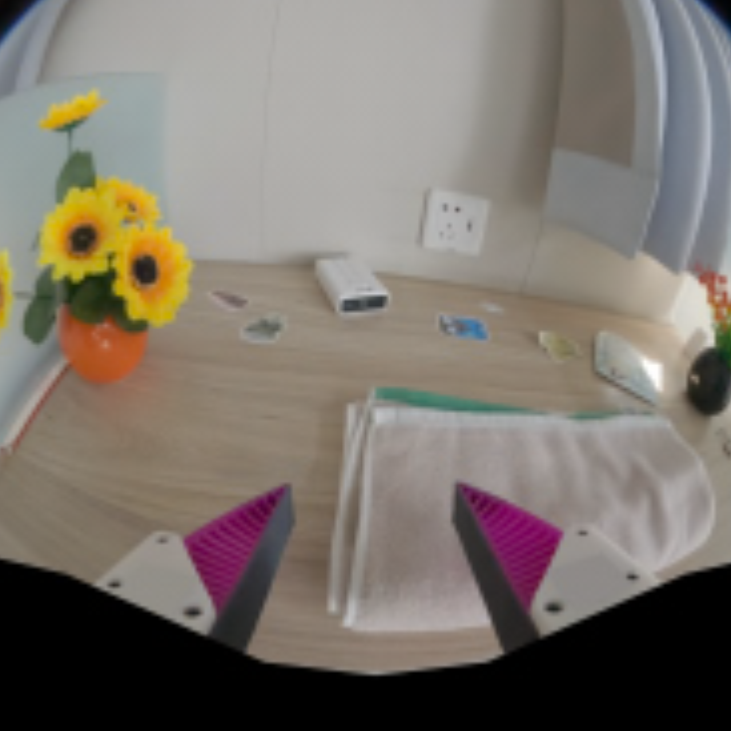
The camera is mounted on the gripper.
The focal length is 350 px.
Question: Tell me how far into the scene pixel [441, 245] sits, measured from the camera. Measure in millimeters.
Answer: It's 476 mm away.

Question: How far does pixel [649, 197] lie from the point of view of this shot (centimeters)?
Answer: Roughly 23.0 cm from the viewpoint.

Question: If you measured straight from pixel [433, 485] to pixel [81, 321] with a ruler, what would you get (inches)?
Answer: 11.3 in

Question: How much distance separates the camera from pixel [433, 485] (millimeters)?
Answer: Roughly 229 mm from the viewpoint.

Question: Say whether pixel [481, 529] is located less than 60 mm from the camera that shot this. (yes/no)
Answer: no

